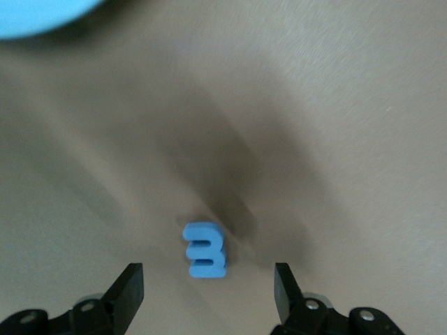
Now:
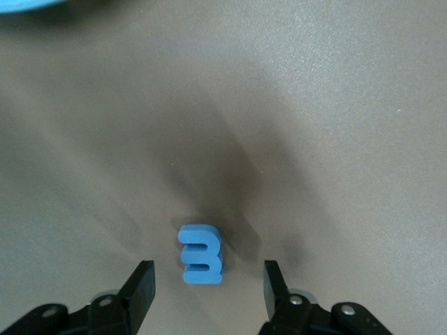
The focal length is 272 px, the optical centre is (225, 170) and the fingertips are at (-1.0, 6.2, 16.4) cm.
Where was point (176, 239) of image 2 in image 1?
[181, 237]
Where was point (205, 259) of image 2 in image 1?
[209, 255]
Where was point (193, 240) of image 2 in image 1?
[197, 237]
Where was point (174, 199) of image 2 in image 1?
[178, 198]
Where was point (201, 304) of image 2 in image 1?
[207, 297]
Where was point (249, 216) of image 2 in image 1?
[255, 210]
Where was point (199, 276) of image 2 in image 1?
[204, 270]
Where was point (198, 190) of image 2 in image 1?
[202, 187]
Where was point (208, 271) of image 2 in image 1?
[212, 265]
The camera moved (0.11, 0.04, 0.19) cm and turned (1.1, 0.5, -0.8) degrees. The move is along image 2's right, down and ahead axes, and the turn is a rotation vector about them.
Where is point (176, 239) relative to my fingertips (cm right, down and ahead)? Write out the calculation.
Match in image 1: (181, 237)
Lens distortion: small
With the camera's turn undone = (181, 237) rotated by (-1.1, -0.5, 0.8) degrees = (177, 242)
Shift in y = 242 - 239 = 3 px, too small to triangulate
Depth by eye ≈ 16.2 cm
Right of the camera = (x - centre x) × depth / focal length = (176 - 225) × 16.2 / 272 = -2.9 cm
Down from the camera = (y - centre y) × depth / focal length = (239 - 170) × 16.2 / 272 = 4.1 cm
Offset = (right, down, depth) - fingertips = (-2.9, 4.1, 16.2) - (-1.0, 6.2, 16.4) = (-1.9, -2.1, -0.2) cm
Between the fingers? no
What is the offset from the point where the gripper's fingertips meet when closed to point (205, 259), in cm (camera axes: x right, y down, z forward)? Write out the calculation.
Match in image 1: (209, 255)
Lens distortion: small
With the camera's turn undone = (209, 255) rotated by (-1.1, -0.5, 0.8) degrees = (205, 261)
Shift in y = 261 - 259 = 2 px, too small to triangulate
Depth by eye ≈ 15.6 cm
Right of the camera = (x - centre x) × depth / focal length = (205 - 225) × 15.6 / 272 = -1.1 cm
Down from the camera = (y - centre y) × depth / focal length = (259 - 170) × 15.6 / 272 = 5.1 cm
Offset = (right, down, depth) - fingertips = (-1.1, 5.1, 15.6) - (-1.0, 6.2, 16.4) = (-0.1, -1.1, -0.8) cm
Between the fingers? maybe
